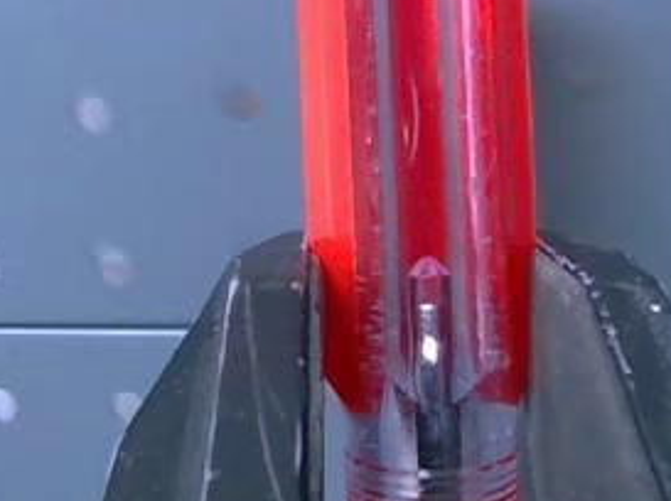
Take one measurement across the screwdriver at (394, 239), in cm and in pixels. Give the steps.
Real span ≈ 2.2 cm
Edges: (309, 243), (534, 235)
Span in pixels = sqrt((534 - 309)^2 + (243 - 235)^2) = 225 px
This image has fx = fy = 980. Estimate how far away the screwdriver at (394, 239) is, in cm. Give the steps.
Depth = focal length * real span / span in pixels = 980 * 2.2 / 225 = 9.6 cm
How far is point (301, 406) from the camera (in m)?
0.071
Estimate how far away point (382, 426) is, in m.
0.095
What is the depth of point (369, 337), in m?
0.094
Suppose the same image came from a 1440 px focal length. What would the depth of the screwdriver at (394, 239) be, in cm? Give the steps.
Depth = focal length * real span / span in pixels = 1440 * 2.2 / 225 = 14.1 cm
